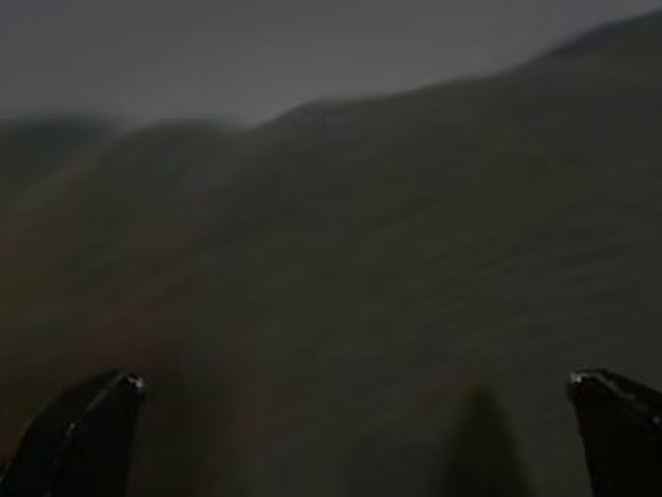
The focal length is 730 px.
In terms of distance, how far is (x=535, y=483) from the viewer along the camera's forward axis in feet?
0.411

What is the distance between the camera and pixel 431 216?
15.1 cm

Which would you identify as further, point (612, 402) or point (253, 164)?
point (253, 164)

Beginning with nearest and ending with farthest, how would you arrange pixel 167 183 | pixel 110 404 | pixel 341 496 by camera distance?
pixel 110 404
pixel 341 496
pixel 167 183

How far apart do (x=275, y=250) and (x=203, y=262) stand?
15mm

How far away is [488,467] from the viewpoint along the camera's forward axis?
0.127 meters

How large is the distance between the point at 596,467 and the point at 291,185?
8.2cm

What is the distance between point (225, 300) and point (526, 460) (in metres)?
0.063

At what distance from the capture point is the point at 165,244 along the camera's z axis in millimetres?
152

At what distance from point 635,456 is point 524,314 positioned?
50 millimetres

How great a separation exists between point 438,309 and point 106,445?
2.73 inches

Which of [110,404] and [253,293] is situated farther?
[253,293]

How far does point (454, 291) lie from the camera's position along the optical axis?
0.142 metres

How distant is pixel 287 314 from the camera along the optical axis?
0.140m

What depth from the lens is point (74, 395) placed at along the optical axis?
9.5cm

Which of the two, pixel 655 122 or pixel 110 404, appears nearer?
pixel 110 404

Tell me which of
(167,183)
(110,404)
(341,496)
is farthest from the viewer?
(167,183)

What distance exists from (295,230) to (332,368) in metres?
0.030

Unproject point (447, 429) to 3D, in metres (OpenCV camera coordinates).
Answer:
(0.021, 0.032, 0.130)

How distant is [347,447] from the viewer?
12.9cm

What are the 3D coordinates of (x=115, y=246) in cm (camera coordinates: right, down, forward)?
(-4.5, 0.0, 15.5)

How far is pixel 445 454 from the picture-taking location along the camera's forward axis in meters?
0.129

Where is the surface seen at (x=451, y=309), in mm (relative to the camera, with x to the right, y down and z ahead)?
(23, 12, 140)
